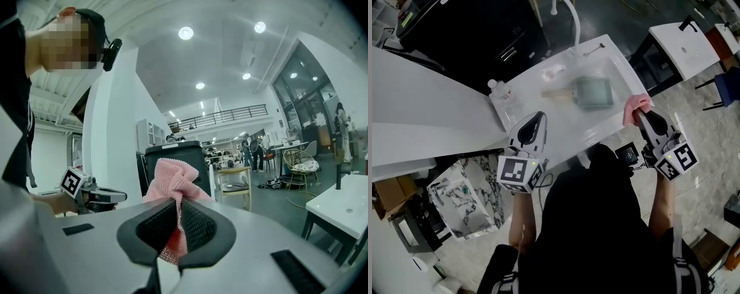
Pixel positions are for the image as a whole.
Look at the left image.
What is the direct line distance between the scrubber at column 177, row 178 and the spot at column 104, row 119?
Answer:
around 60.6 centimetres
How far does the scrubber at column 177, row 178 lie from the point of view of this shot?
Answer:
around 10.3 centimetres
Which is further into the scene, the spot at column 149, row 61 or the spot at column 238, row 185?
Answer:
the spot at column 149, row 61
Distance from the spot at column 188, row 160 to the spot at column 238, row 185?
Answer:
around 89.3 centimetres
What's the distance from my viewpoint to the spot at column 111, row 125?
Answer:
around 48.8 centimetres
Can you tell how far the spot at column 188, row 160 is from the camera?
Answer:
around 78.6 centimetres
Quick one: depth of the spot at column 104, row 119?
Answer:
around 45.1 centimetres
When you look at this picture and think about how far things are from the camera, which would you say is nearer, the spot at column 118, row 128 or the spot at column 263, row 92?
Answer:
the spot at column 118, row 128
